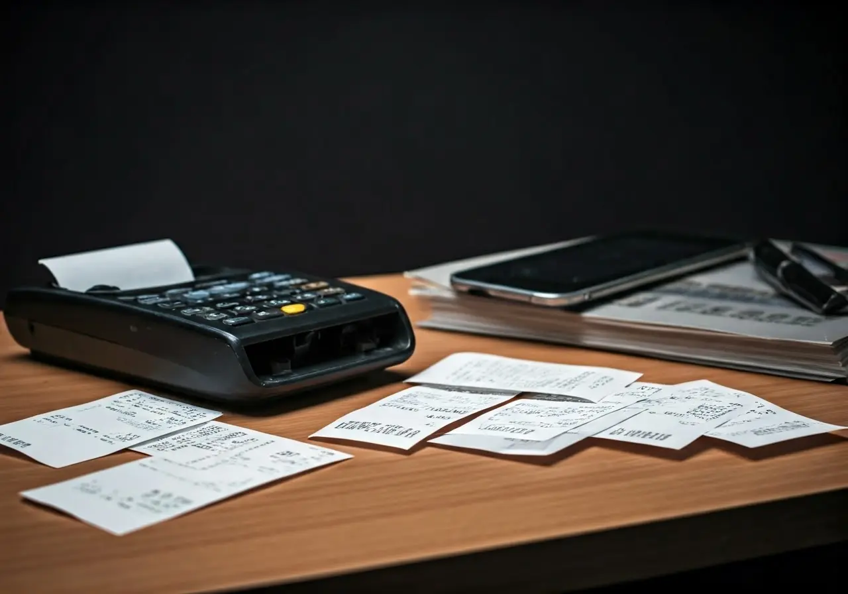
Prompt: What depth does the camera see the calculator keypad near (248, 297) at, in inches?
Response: 25.4 in

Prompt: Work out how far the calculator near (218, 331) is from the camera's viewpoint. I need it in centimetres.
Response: 59.5 cm

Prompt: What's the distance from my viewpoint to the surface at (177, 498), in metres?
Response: 0.516 m

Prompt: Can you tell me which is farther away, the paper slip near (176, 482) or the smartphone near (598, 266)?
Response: the smartphone

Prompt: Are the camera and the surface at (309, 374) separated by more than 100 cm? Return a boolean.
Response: false

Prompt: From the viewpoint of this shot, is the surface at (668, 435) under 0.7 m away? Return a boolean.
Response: true

